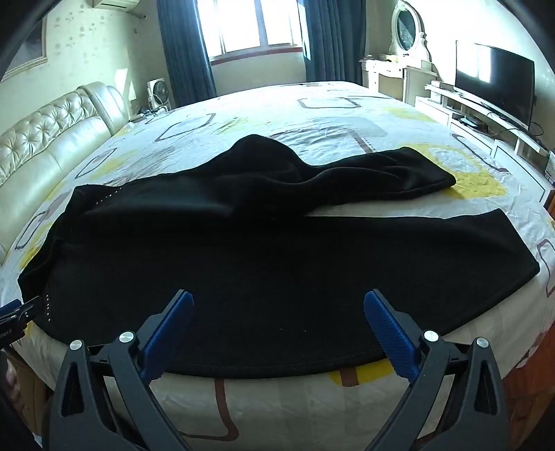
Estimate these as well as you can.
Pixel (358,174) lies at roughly 23.3 centimetres from the camera.
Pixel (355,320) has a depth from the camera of 14.7 centimetres.
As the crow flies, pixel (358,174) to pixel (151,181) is 37.3 centimetres.
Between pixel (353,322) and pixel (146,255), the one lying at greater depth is pixel (146,255).
